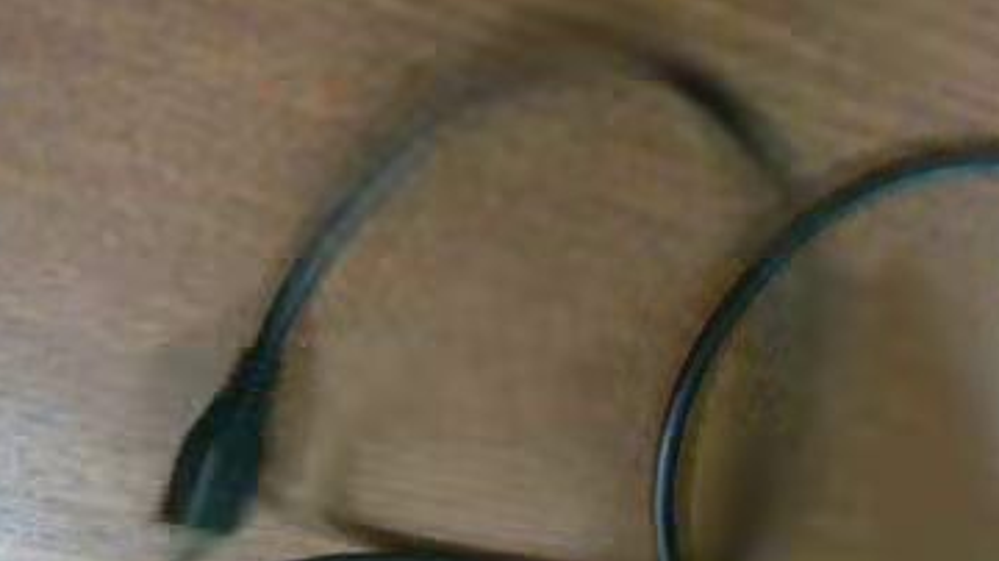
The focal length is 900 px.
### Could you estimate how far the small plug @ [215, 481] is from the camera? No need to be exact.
22 centimeters.

